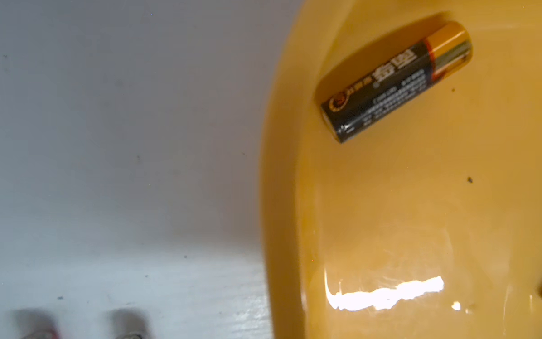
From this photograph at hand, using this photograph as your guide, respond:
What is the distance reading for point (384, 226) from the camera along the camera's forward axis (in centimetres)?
10.7

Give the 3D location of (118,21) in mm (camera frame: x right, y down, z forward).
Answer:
(-43, -40, 98)

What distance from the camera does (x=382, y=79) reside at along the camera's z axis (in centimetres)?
9.0

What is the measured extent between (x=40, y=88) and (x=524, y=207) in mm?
171

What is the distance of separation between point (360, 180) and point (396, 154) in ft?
0.049

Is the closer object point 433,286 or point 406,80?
point 406,80

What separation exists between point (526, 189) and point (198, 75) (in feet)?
0.412

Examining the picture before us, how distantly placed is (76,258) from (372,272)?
0.344ft

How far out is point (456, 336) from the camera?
0.388ft

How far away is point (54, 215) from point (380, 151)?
0.361ft

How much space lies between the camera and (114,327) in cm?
11.9

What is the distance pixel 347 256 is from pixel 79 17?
0.357 ft

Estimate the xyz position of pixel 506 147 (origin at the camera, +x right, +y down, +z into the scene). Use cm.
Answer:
(8.7, -0.8, 10.2)

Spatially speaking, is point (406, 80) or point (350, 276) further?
point (350, 276)

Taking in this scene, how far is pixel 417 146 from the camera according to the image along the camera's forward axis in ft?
0.332

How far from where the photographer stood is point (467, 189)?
4.12 inches

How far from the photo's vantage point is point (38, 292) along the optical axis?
0.382 feet

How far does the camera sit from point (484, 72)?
96mm

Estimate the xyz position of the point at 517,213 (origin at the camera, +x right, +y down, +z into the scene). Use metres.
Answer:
(0.098, 0.016, 0.107)

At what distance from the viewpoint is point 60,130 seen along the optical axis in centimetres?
10.5
